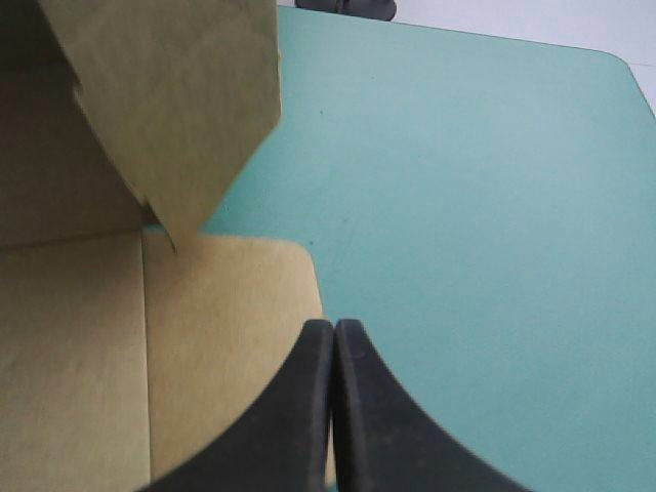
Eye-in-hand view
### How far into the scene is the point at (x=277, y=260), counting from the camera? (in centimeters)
about 35.6 cm

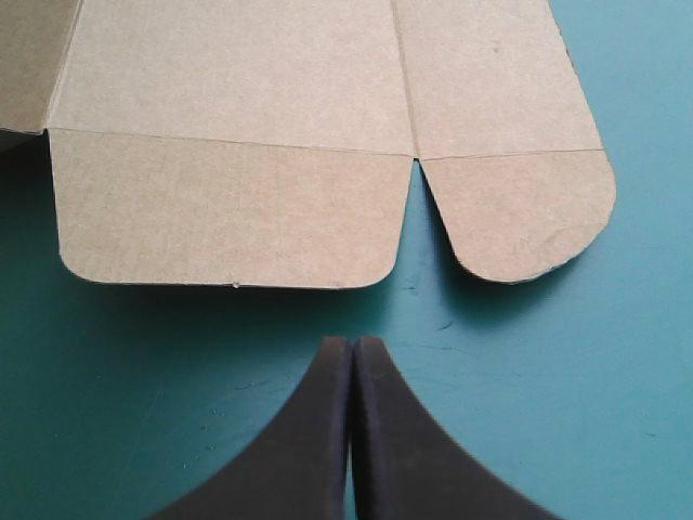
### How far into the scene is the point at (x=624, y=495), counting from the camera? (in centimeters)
about 20.0 cm

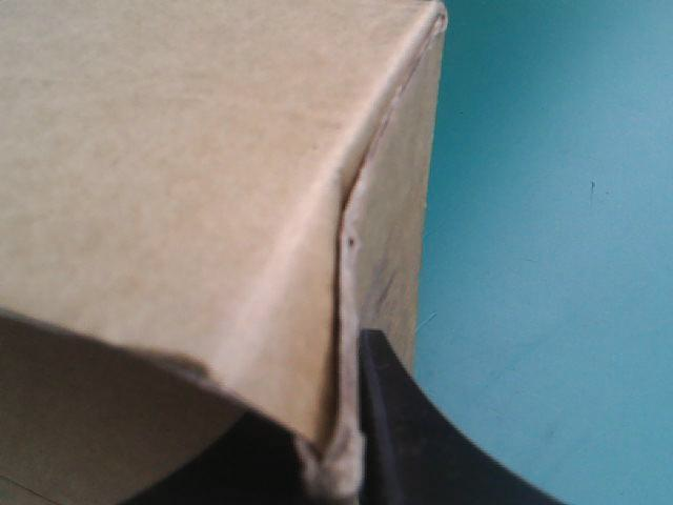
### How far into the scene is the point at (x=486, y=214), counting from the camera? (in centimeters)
about 29.5 cm

